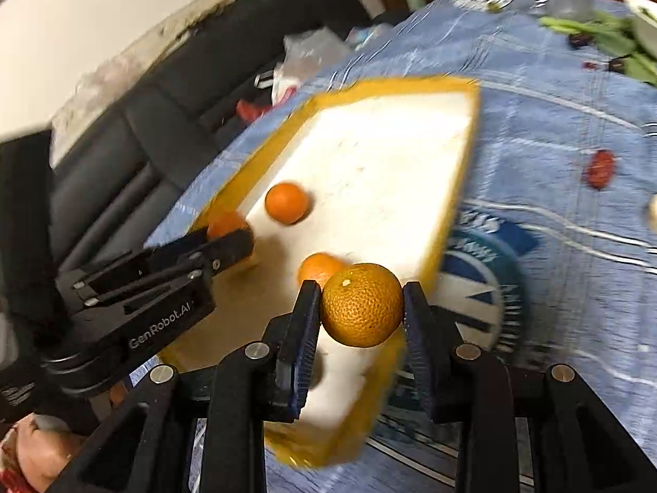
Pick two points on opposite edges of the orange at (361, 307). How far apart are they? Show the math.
True span ~ 3.0 cm
Edges: (361, 263), (361, 347)
Apparent span = 347 - 263 = 84 px
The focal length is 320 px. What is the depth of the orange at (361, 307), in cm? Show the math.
Depth = focal length * true span / apparent span = 320 * 3.0 / 84 = 11.4 cm
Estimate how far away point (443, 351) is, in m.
0.077
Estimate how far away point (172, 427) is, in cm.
5.0
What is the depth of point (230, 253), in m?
0.170
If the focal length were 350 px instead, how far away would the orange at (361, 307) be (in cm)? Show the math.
Depth = focal length * true span / apparent span = 350 * 3.0 / 84 = 12.5 cm
